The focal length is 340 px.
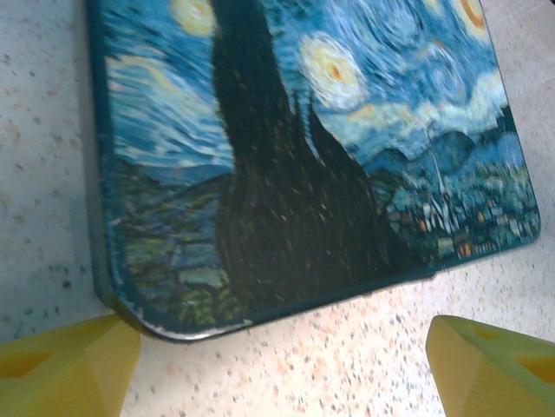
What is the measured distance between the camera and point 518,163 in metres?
0.147

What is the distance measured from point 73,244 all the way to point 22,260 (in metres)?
0.015

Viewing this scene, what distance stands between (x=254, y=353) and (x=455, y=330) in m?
0.089

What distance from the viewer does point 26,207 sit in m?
0.112

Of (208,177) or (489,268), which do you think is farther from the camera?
(489,268)

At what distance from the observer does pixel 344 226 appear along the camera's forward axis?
0.276ft

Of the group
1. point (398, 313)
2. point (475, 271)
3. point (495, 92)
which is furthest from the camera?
point (475, 271)

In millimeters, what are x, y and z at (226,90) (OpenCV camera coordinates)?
(-11, -26, 74)

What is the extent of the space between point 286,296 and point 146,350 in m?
0.078

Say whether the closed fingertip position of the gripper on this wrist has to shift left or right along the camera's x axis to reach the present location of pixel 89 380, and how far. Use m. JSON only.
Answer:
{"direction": "left", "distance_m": 0.042}

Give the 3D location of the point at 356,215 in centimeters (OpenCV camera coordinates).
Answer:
(2.1, 0.2, 8.7)

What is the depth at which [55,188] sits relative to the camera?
11.7 centimetres

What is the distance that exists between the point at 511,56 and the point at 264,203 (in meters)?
0.445

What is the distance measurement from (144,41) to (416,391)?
0.211 m

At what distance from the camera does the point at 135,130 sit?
2.45 inches

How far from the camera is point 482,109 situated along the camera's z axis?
0.455 ft

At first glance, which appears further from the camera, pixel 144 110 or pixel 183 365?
pixel 183 365

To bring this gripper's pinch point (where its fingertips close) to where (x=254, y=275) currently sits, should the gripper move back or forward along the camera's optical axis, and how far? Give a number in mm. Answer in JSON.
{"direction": "back", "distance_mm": 24}

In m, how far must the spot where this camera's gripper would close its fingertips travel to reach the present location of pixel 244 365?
0.058

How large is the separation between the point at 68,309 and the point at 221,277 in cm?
7.8

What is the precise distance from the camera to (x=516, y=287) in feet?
0.897

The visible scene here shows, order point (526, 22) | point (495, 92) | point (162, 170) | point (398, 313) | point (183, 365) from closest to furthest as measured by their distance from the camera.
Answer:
point (162, 170) < point (183, 365) < point (495, 92) < point (398, 313) < point (526, 22)

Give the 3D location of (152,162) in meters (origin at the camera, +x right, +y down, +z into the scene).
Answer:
(-0.023, -0.009, 0.063)

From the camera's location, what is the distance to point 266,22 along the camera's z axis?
85 millimetres

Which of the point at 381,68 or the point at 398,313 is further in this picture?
the point at 398,313

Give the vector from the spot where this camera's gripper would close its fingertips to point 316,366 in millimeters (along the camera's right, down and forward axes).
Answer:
(17, 40, 64)

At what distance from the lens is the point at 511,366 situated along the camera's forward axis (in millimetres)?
63
